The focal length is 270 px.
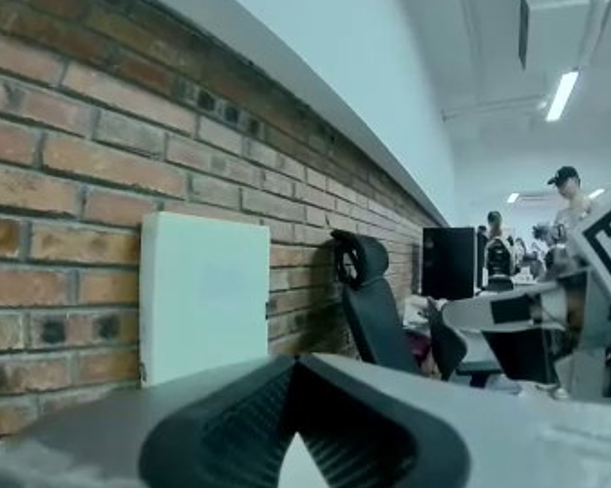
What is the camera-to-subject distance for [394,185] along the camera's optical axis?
1.495 meters

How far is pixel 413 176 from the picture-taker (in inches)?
50.11

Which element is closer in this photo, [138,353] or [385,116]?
[138,353]

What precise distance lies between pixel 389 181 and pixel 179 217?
1260 mm

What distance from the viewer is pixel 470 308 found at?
19.5cm

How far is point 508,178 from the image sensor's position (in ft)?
12.703

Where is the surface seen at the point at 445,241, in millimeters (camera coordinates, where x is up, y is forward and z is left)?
(5, 1638, -886)

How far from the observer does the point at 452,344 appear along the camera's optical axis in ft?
3.686

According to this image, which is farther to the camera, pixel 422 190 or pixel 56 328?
pixel 422 190

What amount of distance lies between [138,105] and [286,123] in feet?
1.310

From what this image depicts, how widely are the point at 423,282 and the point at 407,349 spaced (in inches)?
35.87

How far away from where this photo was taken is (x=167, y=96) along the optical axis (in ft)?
1.282

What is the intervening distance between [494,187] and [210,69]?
495.3 cm

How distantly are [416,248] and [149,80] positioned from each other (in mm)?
1960

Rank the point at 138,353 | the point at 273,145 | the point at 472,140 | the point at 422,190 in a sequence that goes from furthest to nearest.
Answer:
the point at 472,140 → the point at 422,190 → the point at 273,145 → the point at 138,353

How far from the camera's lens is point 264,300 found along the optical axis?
0.515 meters

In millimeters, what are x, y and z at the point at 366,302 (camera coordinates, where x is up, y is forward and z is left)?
(-149, 680, -152)

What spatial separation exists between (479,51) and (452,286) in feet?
8.394

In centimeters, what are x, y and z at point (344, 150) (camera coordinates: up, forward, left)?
(34.0, 95.8, -14.6)

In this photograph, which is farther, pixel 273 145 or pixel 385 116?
pixel 385 116

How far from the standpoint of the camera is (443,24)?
1859 mm

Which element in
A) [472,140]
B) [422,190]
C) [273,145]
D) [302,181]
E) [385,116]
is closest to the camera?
[273,145]

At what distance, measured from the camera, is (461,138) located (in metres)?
3.949
